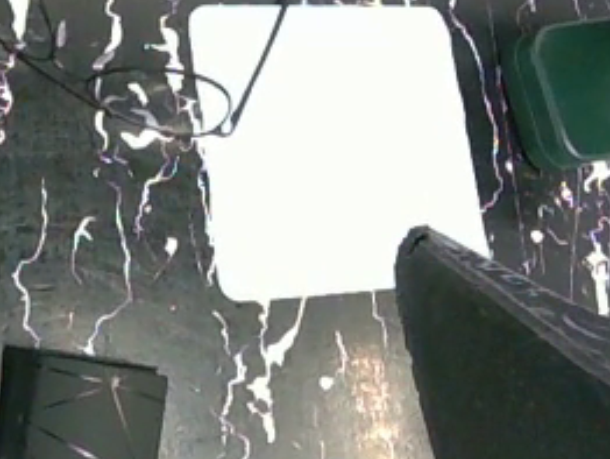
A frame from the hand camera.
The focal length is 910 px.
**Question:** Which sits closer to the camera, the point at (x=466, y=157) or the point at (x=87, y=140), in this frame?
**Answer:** the point at (x=87, y=140)

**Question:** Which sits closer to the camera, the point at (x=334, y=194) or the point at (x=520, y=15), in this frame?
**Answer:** the point at (x=334, y=194)

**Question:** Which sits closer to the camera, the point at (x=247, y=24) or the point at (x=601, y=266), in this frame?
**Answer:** the point at (x=247, y=24)

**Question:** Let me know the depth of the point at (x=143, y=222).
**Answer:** Around 0.382 meters.

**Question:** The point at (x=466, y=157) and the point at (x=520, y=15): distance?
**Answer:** It comes to 0.089 meters.

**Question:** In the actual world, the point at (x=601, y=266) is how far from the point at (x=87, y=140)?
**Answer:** approx 0.267 meters

